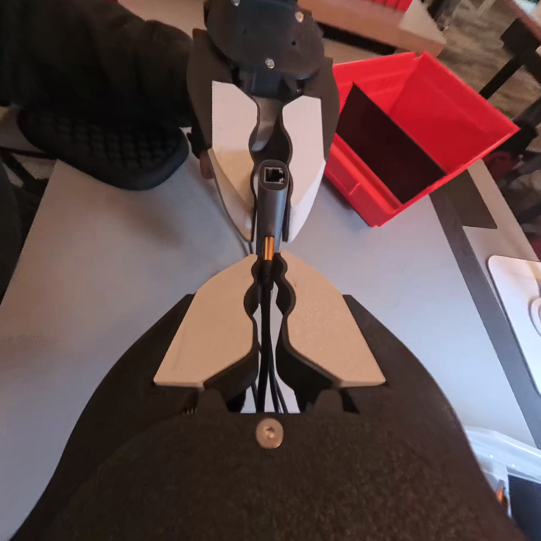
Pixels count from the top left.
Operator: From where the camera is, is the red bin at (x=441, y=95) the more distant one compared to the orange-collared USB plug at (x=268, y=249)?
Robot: Yes.
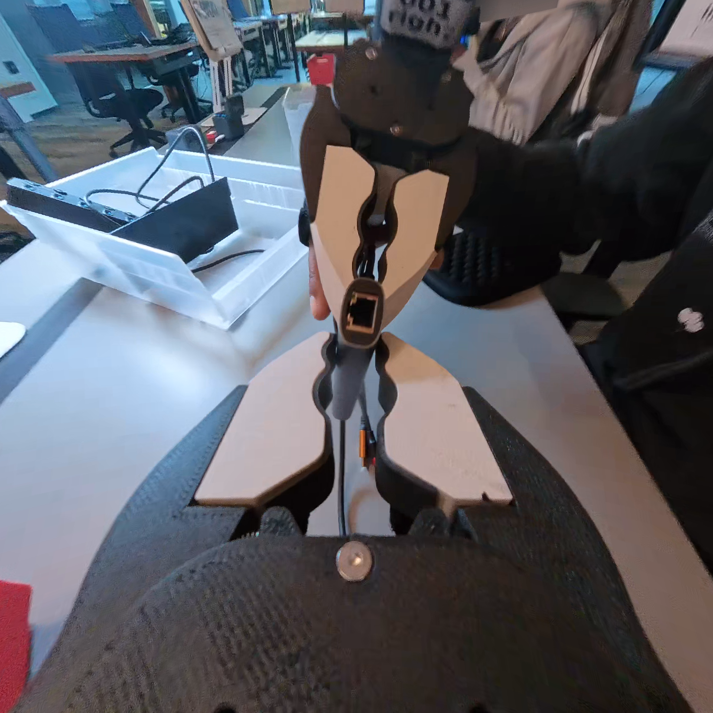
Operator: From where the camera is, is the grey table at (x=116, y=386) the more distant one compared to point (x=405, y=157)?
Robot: Yes.
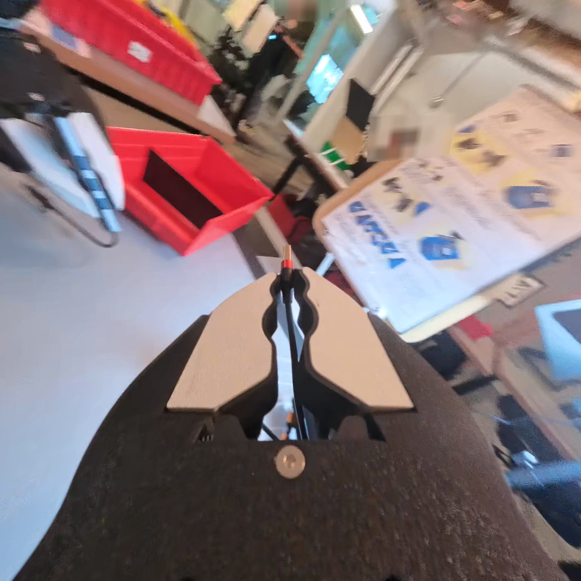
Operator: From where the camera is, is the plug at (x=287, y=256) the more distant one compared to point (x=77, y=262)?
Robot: No.
